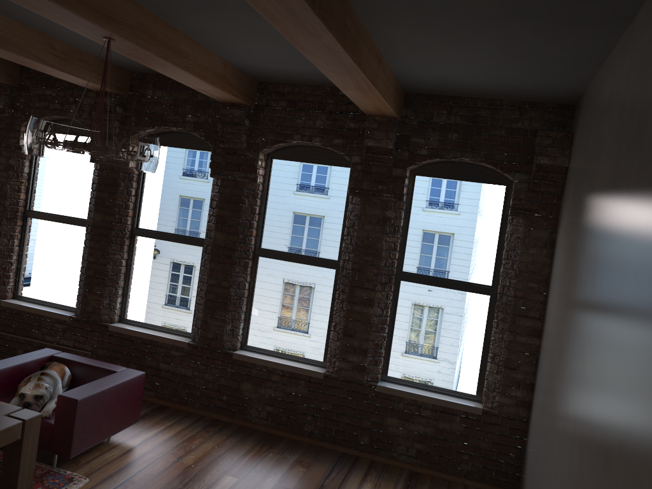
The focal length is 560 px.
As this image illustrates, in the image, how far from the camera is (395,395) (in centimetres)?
516

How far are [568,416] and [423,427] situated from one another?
2.23m

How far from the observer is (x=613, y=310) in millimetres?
2381

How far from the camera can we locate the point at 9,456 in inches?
150

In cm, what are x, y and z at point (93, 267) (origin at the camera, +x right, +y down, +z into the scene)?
(-251, 53, 611)

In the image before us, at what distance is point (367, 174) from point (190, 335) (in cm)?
255

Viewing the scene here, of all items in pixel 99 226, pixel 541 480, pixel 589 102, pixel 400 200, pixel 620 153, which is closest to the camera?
pixel 620 153

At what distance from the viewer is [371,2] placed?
3098 mm

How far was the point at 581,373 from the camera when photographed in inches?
113

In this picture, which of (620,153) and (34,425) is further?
(34,425)

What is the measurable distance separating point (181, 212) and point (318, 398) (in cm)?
241

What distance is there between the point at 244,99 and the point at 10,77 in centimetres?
294

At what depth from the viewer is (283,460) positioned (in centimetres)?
495

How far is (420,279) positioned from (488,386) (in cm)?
110

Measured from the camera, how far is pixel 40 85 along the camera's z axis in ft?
20.7

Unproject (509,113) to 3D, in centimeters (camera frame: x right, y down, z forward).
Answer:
(159, -91, 491)

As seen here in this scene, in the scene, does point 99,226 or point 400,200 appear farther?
point 99,226

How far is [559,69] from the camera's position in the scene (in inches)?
151

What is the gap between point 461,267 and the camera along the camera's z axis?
5.22m

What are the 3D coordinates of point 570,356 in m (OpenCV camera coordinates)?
(1.41, 0.79, 3.25)

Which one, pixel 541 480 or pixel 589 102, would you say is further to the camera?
pixel 589 102

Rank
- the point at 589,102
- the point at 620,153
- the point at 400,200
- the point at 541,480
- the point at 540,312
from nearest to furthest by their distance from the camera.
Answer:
the point at 620,153, the point at 541,480, the point at 589,102, the point at 540,312, the point at 400,200

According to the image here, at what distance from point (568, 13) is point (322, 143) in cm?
284
